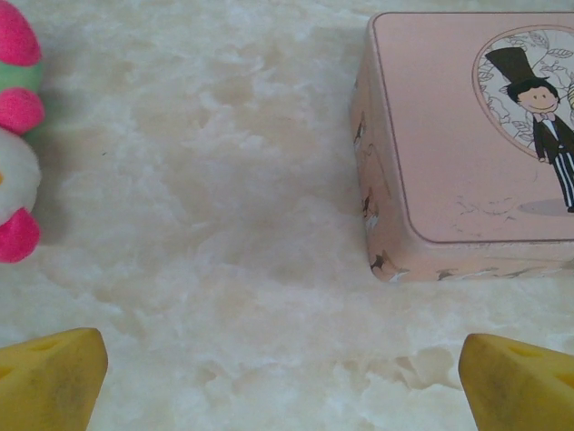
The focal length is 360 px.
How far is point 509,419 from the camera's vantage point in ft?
0.250

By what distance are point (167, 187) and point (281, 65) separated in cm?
16.2

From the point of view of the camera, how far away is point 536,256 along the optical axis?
0.210m

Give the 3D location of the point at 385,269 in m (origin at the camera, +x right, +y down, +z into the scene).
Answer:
(0.067, 0.037, 0.245)

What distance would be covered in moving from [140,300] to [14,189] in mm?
111

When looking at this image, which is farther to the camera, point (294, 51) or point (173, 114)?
point (294, 51)

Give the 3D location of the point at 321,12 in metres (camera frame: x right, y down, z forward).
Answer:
(0.037, -0.214, 0.378)

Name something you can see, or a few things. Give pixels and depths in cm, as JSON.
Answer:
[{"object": "plush toy", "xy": [14, 135], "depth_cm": 25.2}]

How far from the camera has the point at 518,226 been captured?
19.3cm

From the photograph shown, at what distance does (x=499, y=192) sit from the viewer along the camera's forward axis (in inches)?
7.92

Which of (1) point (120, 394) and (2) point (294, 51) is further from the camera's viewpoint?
(2) point (294, 51)

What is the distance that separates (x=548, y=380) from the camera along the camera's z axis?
67mm

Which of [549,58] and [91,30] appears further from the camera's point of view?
[91,30]

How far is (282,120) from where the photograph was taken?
320 mm

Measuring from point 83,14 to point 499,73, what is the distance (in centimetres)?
39.3

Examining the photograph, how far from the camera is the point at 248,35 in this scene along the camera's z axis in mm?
361

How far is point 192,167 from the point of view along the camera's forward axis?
0.976 feet

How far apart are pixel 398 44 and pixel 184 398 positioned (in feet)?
0.902
